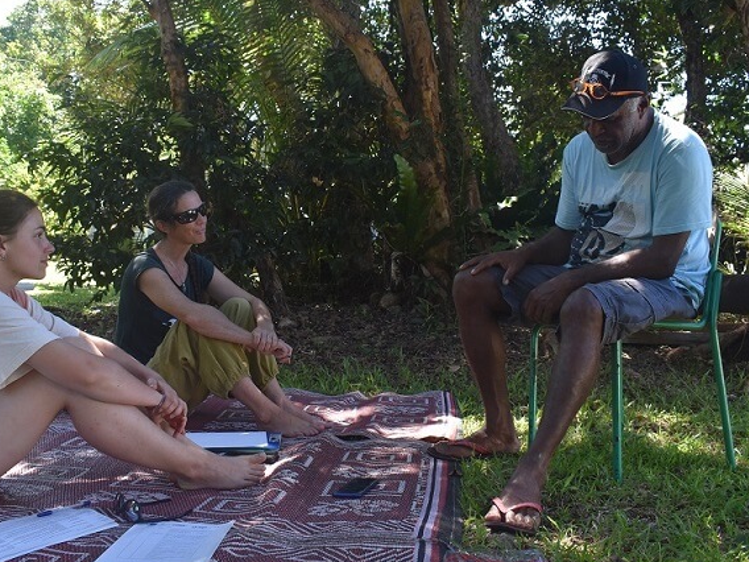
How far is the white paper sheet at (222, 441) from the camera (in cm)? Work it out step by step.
Edge pixels: (190, 440), (269, 439)
Physical size across the line of sight ≈ 35.7 cm
Size in the image = √((269 - 190)² + (440 - 439)²) = 79 px
Focal length ≈ 910 px
Depth = focal length · physical size / size in the image = 910 · 35.7 / 79 = 411.2 cm
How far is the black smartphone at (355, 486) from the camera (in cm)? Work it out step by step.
Edge pixels: (334, 497), (377, 479)
Physical size across the line of sight ≈ 18.5 cm
Size in the image = √((377 - 334)² + (497 - 479)²) = 47 px
Depth = focal length · physical size / size in the image = 910 · 18.5 / 47 = 358.2 cm
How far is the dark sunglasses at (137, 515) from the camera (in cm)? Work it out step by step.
Edge pixels: (114, 503), (192, 512)
Physical size across the line of sight ≈ 27.3 cm
Size in the image = √((192 - 114)² + (512 - 503)²) = 79 px
Depth = focal length · physical size / size in the image = 910 · 27.3 / 79 = 314.5 cm
